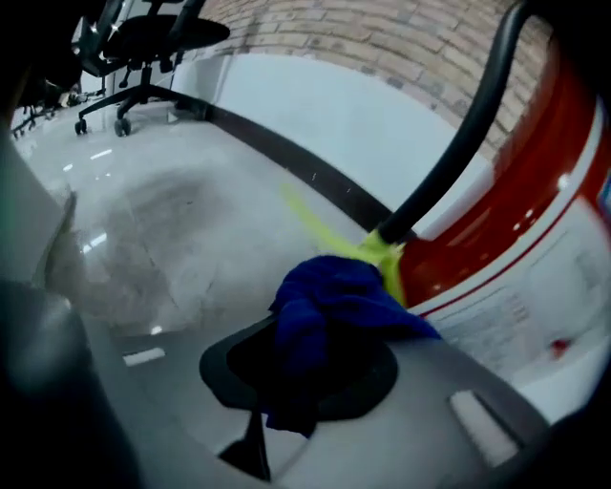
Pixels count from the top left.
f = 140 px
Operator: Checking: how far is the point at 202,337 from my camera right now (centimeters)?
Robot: 10.6
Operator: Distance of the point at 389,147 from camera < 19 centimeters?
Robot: no
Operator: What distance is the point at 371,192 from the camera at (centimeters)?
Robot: 32.2
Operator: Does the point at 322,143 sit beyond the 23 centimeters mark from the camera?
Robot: yes
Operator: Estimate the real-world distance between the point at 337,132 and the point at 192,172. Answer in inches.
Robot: 13.4
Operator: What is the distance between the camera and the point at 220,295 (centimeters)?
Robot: 13.7
